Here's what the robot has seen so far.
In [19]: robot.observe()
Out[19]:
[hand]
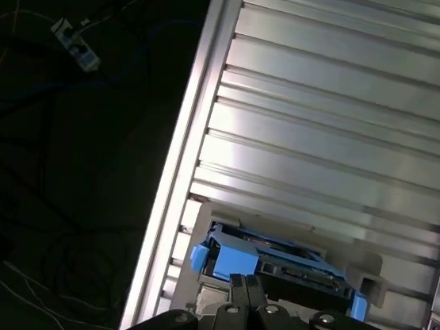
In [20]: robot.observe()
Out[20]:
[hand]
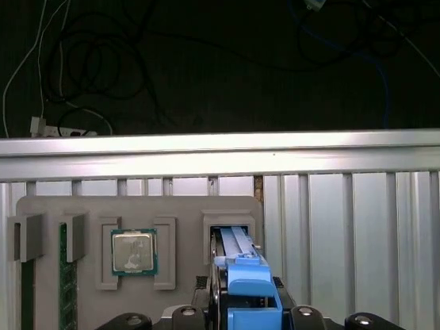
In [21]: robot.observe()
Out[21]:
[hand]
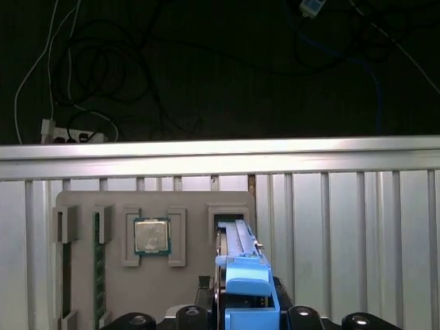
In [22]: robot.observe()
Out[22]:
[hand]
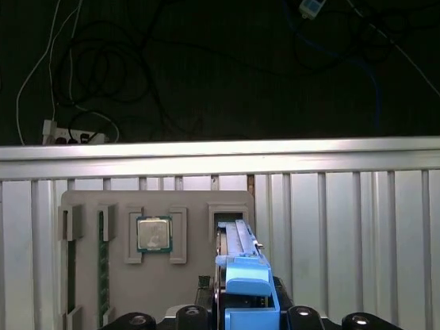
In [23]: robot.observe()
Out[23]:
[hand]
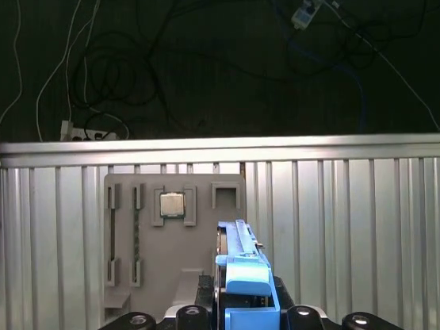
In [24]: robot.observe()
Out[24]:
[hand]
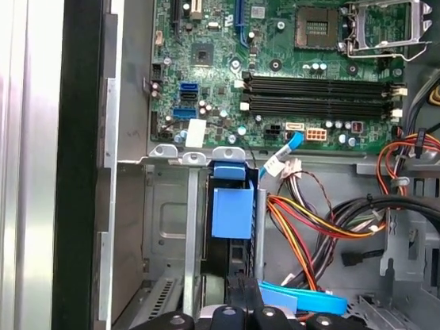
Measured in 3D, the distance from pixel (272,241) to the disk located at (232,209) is 16.9 cm.
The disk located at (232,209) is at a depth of 16.4 cm.
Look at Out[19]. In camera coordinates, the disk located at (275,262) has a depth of 21.6 cm.
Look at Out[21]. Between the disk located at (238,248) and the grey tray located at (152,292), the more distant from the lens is the grey tray.
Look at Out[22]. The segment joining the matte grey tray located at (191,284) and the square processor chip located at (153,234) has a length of 6.9 cm.
